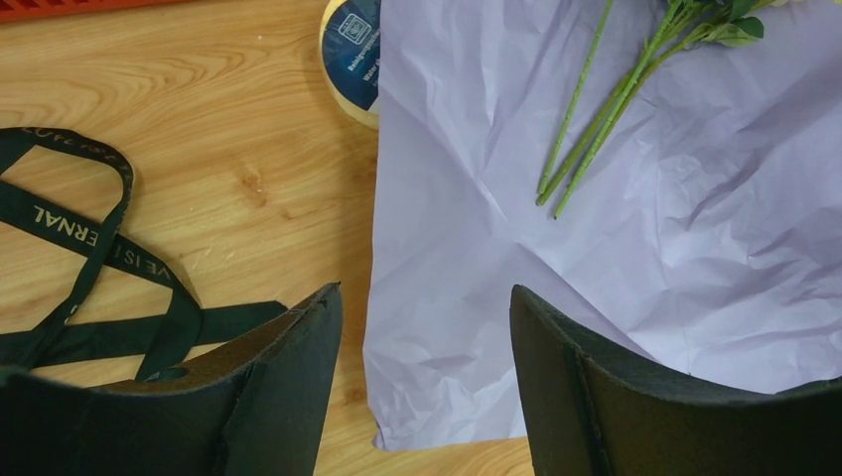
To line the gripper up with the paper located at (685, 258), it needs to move 0.228 m right.
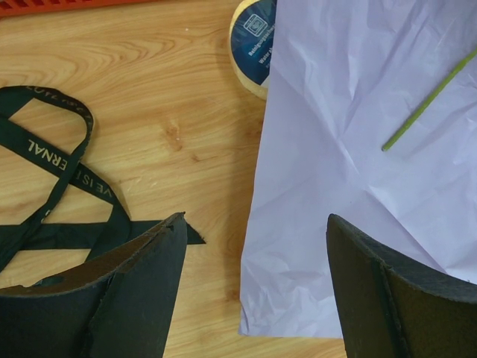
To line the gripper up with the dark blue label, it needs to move 0.004 m left.
